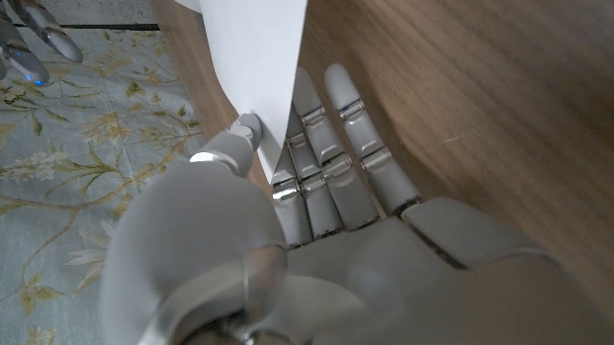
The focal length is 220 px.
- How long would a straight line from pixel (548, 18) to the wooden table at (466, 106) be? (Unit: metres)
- 0.039 m
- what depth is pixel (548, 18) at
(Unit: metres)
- 0.091 m
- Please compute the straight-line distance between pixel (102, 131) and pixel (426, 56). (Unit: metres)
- 0.660 m
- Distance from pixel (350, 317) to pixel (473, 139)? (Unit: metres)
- 0.115 m
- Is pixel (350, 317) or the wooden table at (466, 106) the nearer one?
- Pixel (350, 317)
